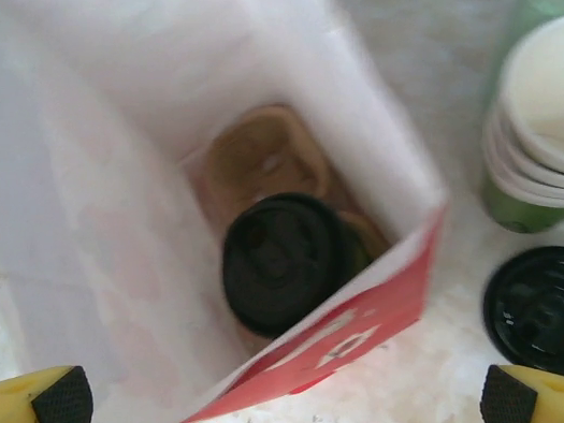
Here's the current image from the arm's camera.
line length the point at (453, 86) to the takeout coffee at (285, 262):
26.1 cm.
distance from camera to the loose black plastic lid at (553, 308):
29.3 cm.
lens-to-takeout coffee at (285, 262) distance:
23.6 cm.
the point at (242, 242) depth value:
25.0 cm.
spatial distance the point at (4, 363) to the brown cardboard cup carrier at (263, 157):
33.8 cm.
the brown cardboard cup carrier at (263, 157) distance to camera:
37.5 cm.
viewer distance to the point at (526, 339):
29.2 cm.
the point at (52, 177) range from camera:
20.1 cm.
